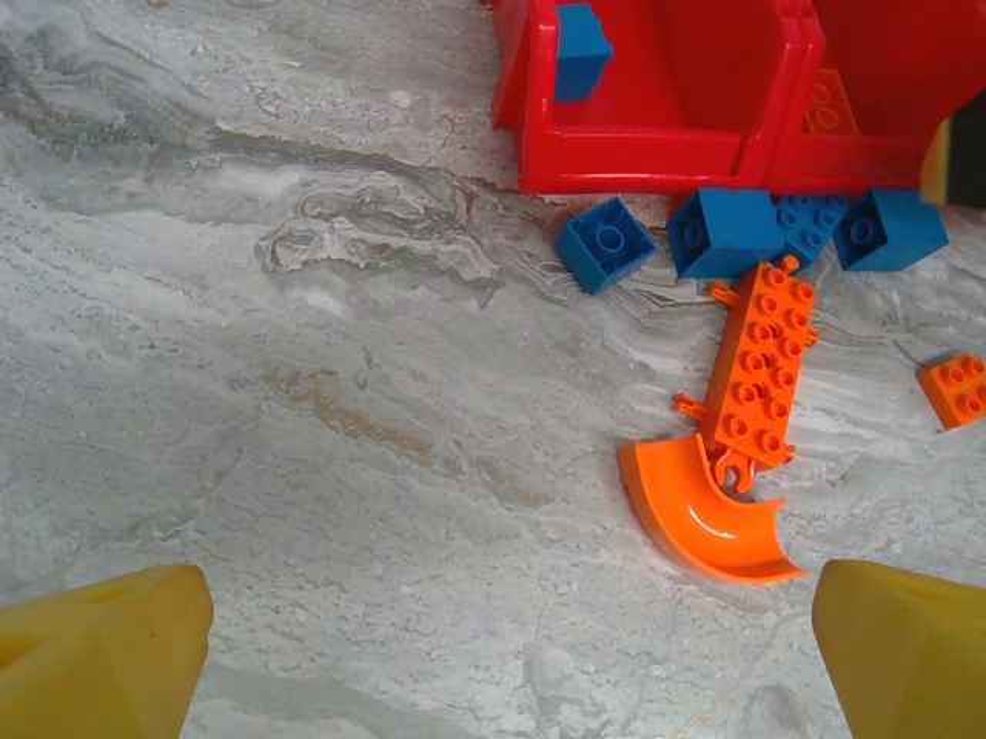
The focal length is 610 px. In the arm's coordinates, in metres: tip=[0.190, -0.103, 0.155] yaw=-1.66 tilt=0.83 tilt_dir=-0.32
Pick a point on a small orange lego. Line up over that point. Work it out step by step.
Small orange lego: pixel (952, 385)
Spot straight below the gripper: (418, 595)
Error right in the image ≈ 0.262 m
Error up in the image ≈ 0.098 m
Image right, in the arm's axes = (cos(yaw), sin(yaw)) = (cos(-1.66), sin(-1.66)) = (-0.089, -0.996)
Image up, in the arm's axes = (-sin(yaw), cos(yaw)) = (0.996, -0.089)
Move = error right * image right + error up * image up = 0.262 * (-0.089, -0.996) + 0.098 * (0.996, -0.089) = (0.074, -0.270) m
Target = tip + move = (0.190, -0.103) + (0.074, -0.270) = (0.264, -0.373) m
Length of the move = sqrt(0.074^2 + (-0.270)^2) = 0.280 m
Lined up before the move (within 0.02 m)? 0.280 >= 0.02, so no
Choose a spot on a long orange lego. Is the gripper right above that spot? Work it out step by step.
Long orange lego: pixel (744, 414)
Spot straight below the gripper: (418, 595)
Error right in the image ≈ 0.135 m
Error up in the image ≈ 0.073 m
Image right, in the arm's axes = (cos(yaw), sin(yaw)) = (cos(-1.66), sin(-1.66)) = (-0.089, -0.996)
Image up, in the arm's axes = (-sin(yaw), cos(yaw)) = (0.996, -0.089)
Move = error right * image right + error up * image up = 0.135 * (-0.089, -0.996) + 0.073 * (0.996, -0.089) = (0.061, -0.141) m
Target = tip + move = (0.190, -0.103) + (0.061, -0.141) = (0.251, -0.244) m
Length of the move = sqrt(0.061^2 + (-0.141)^2) = 0.154 m
Lined up (within 0.02 m)? 0.154 >= 0.02, so no
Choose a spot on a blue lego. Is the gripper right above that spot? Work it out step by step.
Blue lego: pixel (604, 245)
Spot straight below the gripper: (418, 595)
Error right in the image ≈ 0.078 m
Error up in the image ≈ 0.152 m
Image right, in the arm's axes = (cos(yaw), sin(yaw)) = (cos(-1.66), sin(-1.66)) = (-0.089, -0.996)
Image up, in the arm's axes = (-sin(yaw), cos(yaw)) = (0.996, -0.089)
Move = error right * image right + error up * image up = 0.078 * (-0.089, -0.996) + 0.152 * (0.996, -0.089) = (0.144, -0.091) m
Target = tip + move = (0.190, -0.103) + (0.144, -0.091) = (0.334, -0.194) m
Length of the move = sqrt(0.144^2 + (-0.091)^2) = 0.170 m
Lined up (within 0.02 m)? 0.170 >= 0.02, so no
